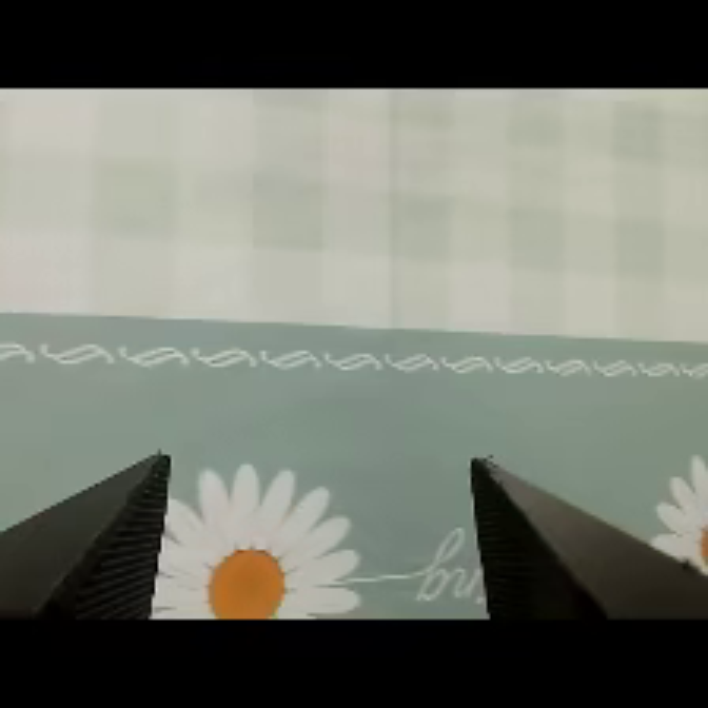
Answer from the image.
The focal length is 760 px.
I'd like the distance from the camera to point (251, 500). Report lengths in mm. 369 mm
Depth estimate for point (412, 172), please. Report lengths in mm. 420 mm
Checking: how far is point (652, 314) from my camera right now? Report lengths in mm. 470 mm
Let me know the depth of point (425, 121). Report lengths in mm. 426 mm
